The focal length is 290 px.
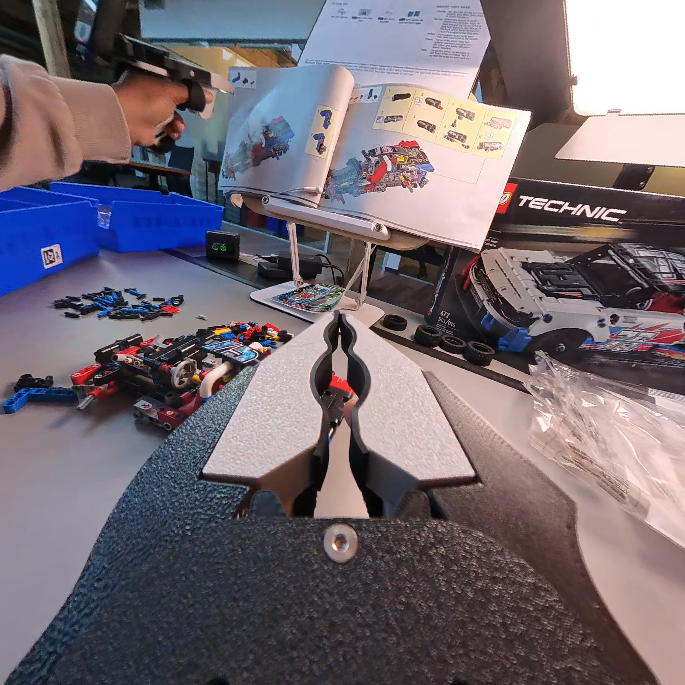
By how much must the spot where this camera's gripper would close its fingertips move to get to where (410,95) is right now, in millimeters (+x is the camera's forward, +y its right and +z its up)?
(242, 93, 325)

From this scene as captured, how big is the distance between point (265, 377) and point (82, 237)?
2.078ft

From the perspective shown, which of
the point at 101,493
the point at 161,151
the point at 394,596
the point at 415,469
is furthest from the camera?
the point at 161,151

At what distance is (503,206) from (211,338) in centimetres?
43.6

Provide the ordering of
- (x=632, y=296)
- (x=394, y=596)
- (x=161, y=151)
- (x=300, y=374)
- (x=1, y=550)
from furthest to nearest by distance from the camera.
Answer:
(x=161, y=151)
(x=632, y=296)
(x=1, y=550)
(x=300, y=374)
(x=394, y=596)

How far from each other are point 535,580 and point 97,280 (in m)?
0.62

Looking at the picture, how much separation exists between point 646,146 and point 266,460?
60.7 centimetres

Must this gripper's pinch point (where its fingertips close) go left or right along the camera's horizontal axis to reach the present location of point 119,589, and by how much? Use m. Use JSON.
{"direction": "left", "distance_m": 0.036}

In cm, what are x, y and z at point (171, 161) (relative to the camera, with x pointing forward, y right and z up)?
(354.8, -211.2, 223.5)

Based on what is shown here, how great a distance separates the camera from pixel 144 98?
1.211 feet

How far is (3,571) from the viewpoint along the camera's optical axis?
147mm

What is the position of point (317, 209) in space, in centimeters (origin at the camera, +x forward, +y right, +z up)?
(42.7, -3.7, 19.8)

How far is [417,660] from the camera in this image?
38 mm

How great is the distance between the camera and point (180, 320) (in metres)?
0.40

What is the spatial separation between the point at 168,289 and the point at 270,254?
3.45 m

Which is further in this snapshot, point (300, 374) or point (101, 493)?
point (101, 493)

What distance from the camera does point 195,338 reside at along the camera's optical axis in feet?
0.91

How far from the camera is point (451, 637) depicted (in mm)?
40

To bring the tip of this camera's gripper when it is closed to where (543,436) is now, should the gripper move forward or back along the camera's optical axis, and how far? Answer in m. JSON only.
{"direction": "forward", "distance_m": 0.097}

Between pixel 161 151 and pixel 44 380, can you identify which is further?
pixel 161 151

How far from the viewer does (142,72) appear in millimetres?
365

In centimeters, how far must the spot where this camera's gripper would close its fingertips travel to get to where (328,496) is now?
14.4

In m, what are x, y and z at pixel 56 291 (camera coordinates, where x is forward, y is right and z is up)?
(0.412, -0.409, 0.073)

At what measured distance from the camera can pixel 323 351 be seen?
0.10 meters

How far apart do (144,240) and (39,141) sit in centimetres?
33.6

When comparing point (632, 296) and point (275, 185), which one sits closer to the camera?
point (632, 296)

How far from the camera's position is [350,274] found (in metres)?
2.79
